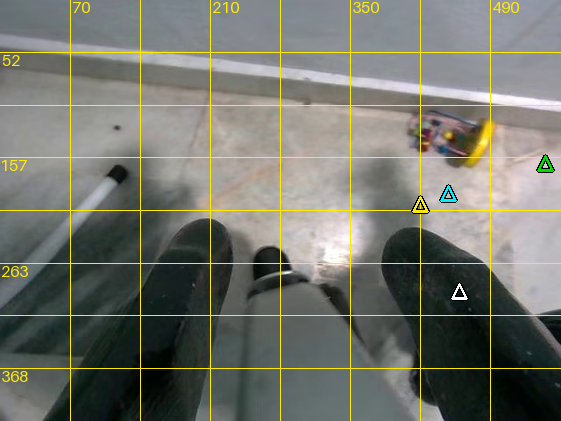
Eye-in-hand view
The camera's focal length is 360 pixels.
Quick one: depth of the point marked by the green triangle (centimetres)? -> Somewhere near 69.4cm.
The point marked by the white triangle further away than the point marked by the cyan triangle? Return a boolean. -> false
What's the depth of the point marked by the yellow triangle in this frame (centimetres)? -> Somewhere near 67.5cm.
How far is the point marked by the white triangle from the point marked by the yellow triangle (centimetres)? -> ~64.9cm
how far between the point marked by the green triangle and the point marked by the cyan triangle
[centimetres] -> roughly 20.8cm
